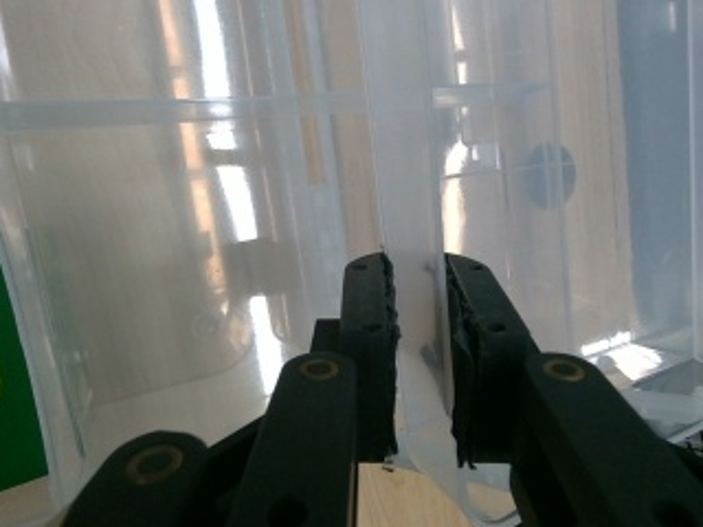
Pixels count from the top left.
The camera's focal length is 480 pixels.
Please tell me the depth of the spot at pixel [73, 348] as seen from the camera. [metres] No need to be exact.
0.22

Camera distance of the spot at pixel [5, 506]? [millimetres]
220

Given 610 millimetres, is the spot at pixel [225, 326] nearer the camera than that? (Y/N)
Y.

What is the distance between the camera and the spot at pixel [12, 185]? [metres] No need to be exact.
0.21

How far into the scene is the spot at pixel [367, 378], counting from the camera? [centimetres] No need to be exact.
8

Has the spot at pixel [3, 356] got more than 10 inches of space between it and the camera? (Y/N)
N.

